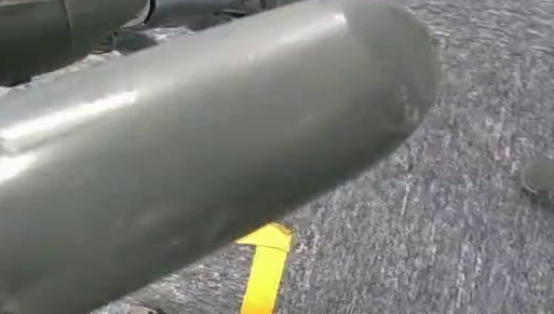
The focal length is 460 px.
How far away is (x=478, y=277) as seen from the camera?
408 millimetres

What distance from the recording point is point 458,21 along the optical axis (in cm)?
41.2

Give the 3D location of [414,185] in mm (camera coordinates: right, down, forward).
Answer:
(115, 24, 409)

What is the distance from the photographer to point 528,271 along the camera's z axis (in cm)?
40.9

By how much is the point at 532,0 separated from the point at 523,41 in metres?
0.037

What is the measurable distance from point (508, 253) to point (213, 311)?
25.5 cm

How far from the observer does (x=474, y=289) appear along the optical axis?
0.408 m

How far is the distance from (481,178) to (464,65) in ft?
0.321

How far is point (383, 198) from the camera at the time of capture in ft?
1.338

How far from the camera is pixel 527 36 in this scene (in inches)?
16.26

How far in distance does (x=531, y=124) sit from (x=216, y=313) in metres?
0.315

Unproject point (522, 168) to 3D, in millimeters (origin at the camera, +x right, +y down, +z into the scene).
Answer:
(204, 10, 411)

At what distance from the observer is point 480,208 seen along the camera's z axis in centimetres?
40.9

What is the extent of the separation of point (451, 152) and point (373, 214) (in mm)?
85

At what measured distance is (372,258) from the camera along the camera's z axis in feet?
1.335

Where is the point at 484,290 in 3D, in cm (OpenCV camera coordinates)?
(17.2, 11.2, 40.8)

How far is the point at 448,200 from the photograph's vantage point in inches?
16.10

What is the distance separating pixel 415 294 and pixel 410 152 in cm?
12.0
